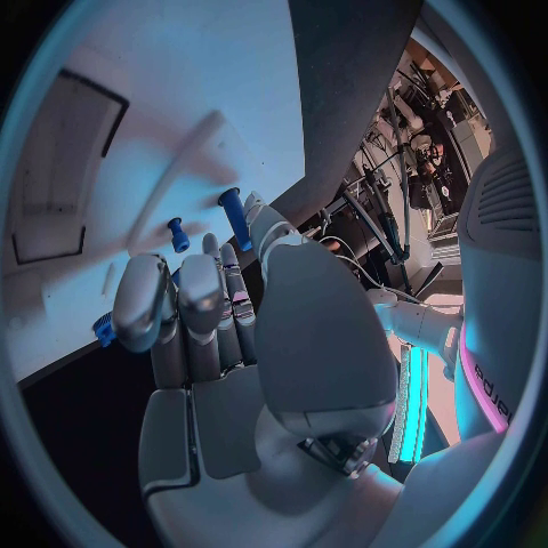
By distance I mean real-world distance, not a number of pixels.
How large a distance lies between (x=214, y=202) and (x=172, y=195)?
0.043 meters

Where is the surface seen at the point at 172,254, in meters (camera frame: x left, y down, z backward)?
(0.104, -0.017, -0.145)

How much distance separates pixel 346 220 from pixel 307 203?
1.220 meters

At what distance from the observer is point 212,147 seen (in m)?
0.076

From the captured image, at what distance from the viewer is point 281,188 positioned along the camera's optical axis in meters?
0.194

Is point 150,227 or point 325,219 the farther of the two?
point 325,219

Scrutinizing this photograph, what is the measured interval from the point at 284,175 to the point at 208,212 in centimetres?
9.7

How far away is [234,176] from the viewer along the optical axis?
11.2 cm

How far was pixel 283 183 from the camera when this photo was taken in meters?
0.183

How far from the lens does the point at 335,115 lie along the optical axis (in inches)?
4.53

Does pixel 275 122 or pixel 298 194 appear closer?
pixel 275 122

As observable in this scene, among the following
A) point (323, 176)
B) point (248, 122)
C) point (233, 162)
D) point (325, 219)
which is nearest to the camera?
point (248, 122)

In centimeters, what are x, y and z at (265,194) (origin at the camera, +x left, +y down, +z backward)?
(0.5, -7.8, -18.0)

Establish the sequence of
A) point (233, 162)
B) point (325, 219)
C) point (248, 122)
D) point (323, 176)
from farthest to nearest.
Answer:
point (325, 219) → point (323, 176) → point (233, 162) → point (248, 122)

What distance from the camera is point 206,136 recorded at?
0.067 metres

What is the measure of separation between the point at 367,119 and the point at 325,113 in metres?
0.099

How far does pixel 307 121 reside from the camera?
107mm

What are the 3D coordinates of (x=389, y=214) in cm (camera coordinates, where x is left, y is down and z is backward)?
(-53.3, -21.2, -54.0)

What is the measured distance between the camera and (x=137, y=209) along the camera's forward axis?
0.072 meters

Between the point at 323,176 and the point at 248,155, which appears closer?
the point at 248,155

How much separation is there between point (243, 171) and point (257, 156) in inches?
0.58

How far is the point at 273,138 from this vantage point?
0.336ft
